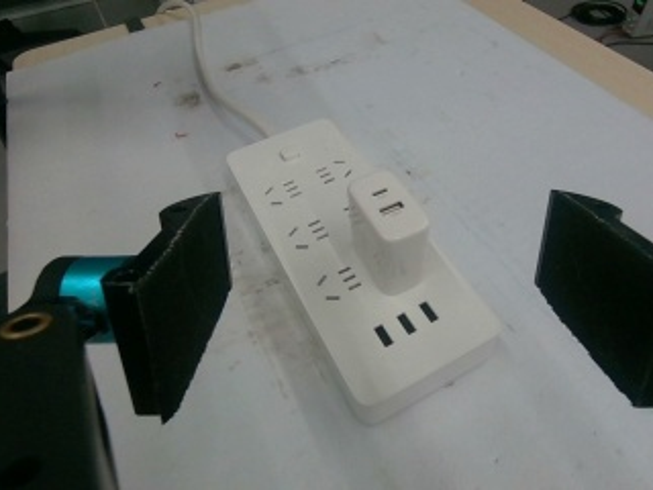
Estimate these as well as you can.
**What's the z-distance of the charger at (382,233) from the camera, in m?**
0.215m

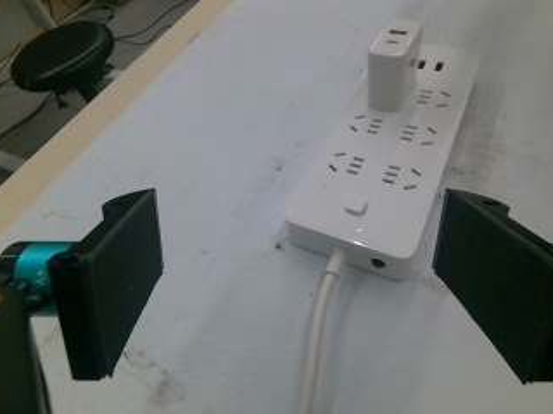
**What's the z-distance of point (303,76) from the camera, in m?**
0.390m

